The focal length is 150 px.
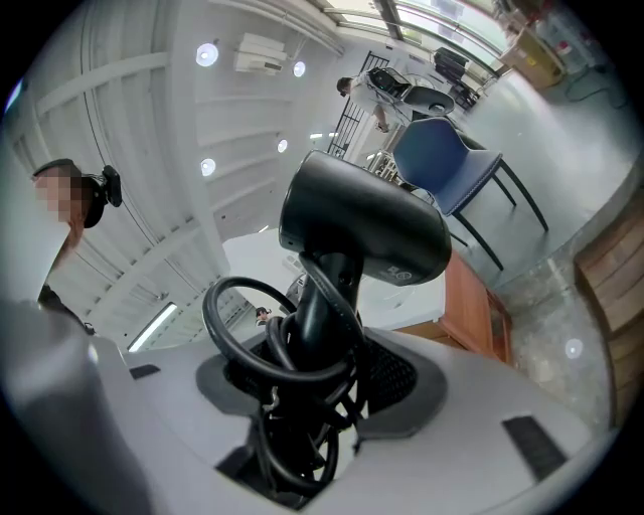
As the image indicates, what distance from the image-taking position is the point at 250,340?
0.251 ft

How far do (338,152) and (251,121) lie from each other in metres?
3.451

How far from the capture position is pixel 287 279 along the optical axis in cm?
373.6

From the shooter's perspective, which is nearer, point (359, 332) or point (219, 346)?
point (219, 346)

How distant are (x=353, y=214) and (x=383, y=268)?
0.048 meters

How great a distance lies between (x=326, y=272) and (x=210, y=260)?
3373 mm

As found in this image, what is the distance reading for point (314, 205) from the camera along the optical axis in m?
0.098

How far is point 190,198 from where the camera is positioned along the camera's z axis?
134.9 cm

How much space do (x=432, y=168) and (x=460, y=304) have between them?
0.807 meters

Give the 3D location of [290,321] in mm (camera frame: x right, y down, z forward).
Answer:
(-23, 49, 102)

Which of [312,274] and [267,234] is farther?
[267,234]

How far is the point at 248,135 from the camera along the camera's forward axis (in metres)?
3.759

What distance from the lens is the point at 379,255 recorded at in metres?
0.110

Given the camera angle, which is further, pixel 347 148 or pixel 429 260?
pixel 347 148

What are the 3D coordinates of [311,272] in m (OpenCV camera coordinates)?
(-0.008, 0.012, 0.101)

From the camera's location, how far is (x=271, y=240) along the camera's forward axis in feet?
14.302

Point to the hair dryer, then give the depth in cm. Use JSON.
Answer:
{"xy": [367, 226], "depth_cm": 10.3}

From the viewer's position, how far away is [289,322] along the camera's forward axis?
101mm
